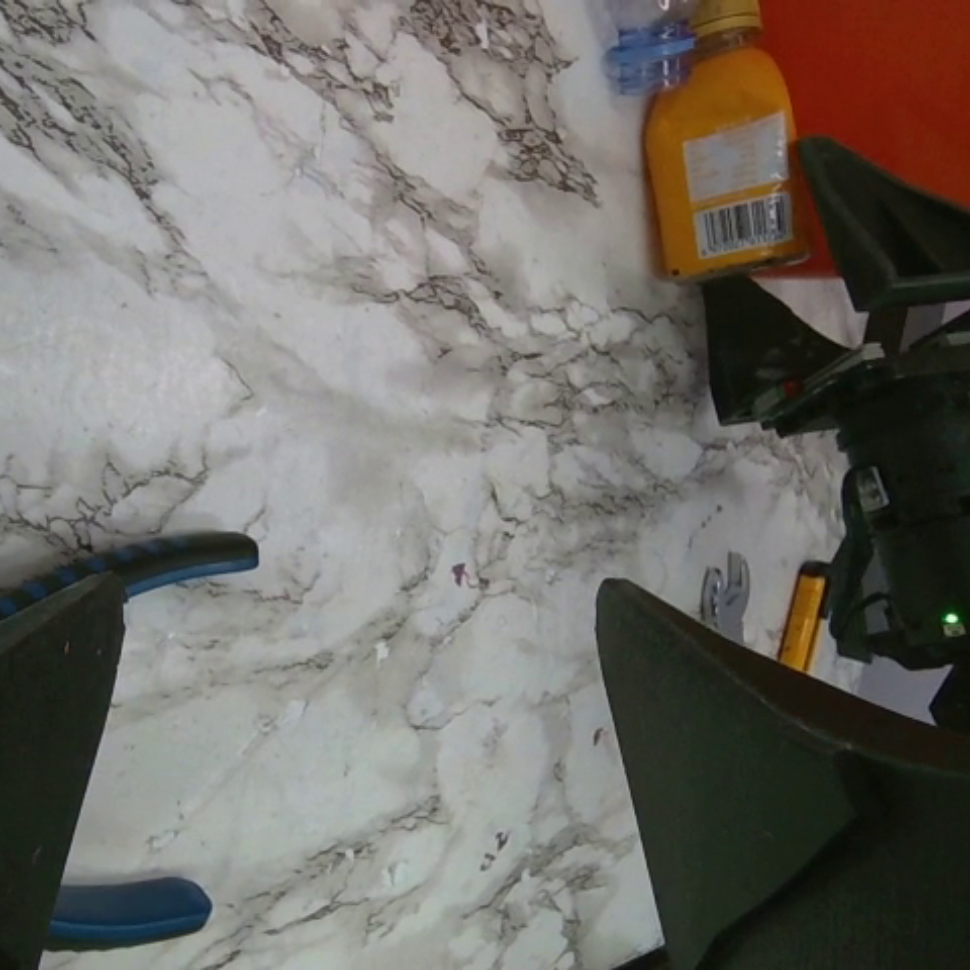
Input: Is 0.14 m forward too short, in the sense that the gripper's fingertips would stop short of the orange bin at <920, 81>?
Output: Yes
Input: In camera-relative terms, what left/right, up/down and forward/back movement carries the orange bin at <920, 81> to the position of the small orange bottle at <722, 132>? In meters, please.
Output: 0.077 m left, then 0.016 m down, then 0.010 m forward
